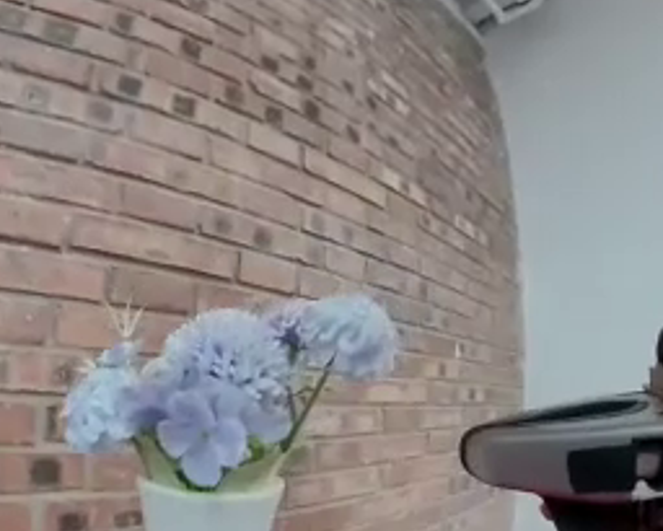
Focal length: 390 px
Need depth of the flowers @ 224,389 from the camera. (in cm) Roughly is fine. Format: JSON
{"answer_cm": 15}
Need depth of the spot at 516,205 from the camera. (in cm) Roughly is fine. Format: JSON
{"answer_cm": 153}
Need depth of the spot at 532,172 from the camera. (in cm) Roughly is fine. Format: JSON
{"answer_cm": 152}
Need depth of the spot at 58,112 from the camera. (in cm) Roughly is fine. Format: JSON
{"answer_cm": 43}
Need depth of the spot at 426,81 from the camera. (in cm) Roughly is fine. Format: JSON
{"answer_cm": 118}
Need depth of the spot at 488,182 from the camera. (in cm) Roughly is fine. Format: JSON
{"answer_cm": 135}
